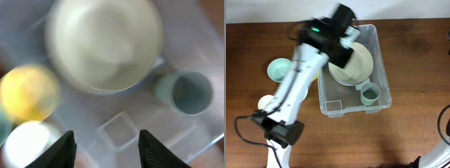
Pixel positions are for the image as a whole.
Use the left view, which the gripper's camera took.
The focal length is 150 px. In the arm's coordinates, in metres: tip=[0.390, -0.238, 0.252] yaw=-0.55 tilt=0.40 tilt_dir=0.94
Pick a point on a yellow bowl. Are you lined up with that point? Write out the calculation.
Yellow bowl: pixel (28, 92)
Going straight down, the gripper lands at: (104, 92)
Gap right in the image ≈ -0.175 m
Gap up in the image ≈ -0.001 m
Image right, in the arm's axes = (cos(yaw), sin(yaw)) = (cos(-0.55), sin(-0.55)) = (0.853, -0.523)
Image up, in the arm's axes = (-sin(yaw), cos(yaw)) = (0.523, 0.853)
Move = gap right × image right + gap up × image up = -0.175 × (0.853, -0.523) + (-0.001) × (0.523, 0.853) = (-0.150, 0.091) m
Goal = tip + move = (0.390, -0.238) + (-0.150, 0.091) = (0.240, -0.147) m
Length of the move = √((-0.150)² + 0.091²) = 0.175 m
Lined up (within 0.02 m)? 0.175 ≥ 0.02, so no
